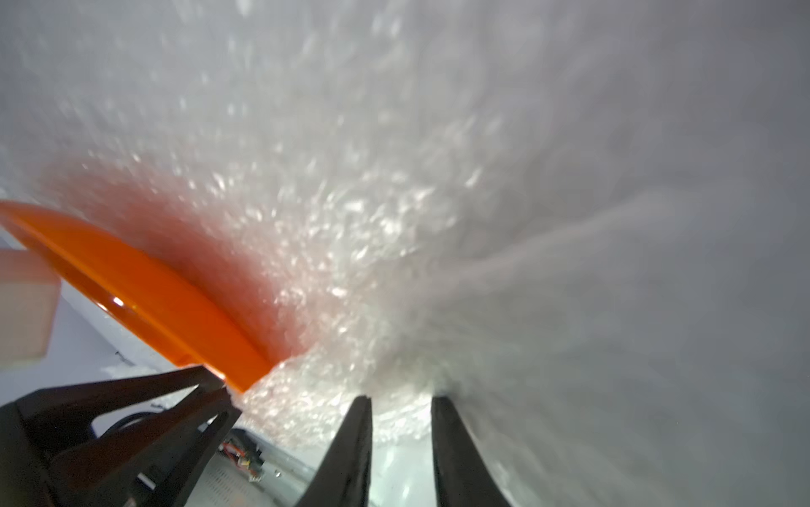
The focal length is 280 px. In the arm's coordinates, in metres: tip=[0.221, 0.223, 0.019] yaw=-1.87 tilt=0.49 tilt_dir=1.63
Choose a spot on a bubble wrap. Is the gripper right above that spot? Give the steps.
Bubble wrap: at (487, 201)
Where the gripper would land: (413, 387)
Gap right in the picture ≈ 0.014 m
Gap up in the picture ≈ 0.072 m
Picture right, in the arm's axes = (cos(yaw), sin(yaw)) = (cos(-1.87), sin(-1.87)) = (-0.295, -0.956)
Picture up, in the arm's axes = (-sin(yaw), cos(yaw)) = (0.956, -0.295)
Move = gap right × picture right + gap up × picture up = 0.014 × (-0.295, -0.956) + 0.072 × (0.956, -0.295) = (0.065, -0.035) m
New position = tip + move = (0.221, 0.223) + (0.065, -0.035) = (0.286, 0.188) m
Distance to move = √(0.065² + (-0.035)²) = 0.074 m
Lined up (within 0.02 m)? 0.074 ≥ 0.02, so no
